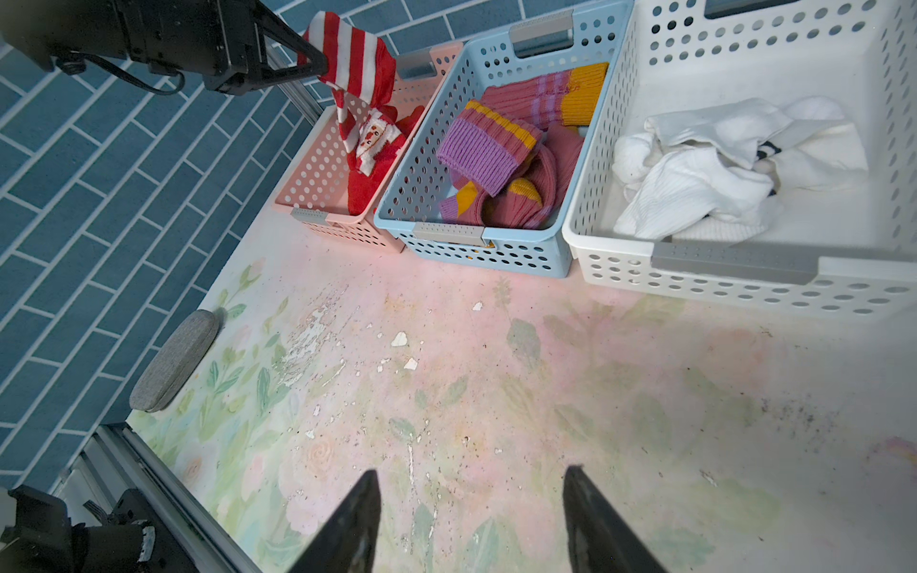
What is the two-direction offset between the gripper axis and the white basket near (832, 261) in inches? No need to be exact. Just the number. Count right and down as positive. [+8, -1]
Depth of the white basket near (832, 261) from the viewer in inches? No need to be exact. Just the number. 7
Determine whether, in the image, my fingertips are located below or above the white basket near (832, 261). below
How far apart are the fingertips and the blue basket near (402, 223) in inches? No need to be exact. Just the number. 11
